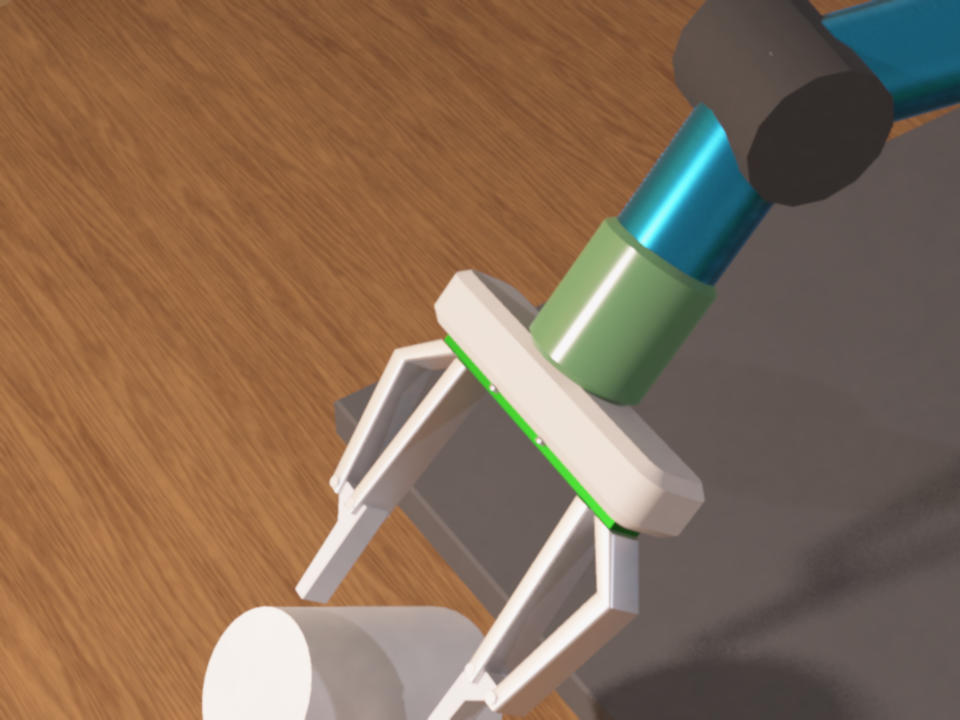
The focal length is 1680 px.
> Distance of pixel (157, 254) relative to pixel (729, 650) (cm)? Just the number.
170.2
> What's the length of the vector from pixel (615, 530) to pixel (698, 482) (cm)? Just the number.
3.4
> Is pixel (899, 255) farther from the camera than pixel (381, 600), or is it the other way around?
pixel (381, 600)
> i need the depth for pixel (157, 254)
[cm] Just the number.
240.9
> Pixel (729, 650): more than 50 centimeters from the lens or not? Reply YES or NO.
YES
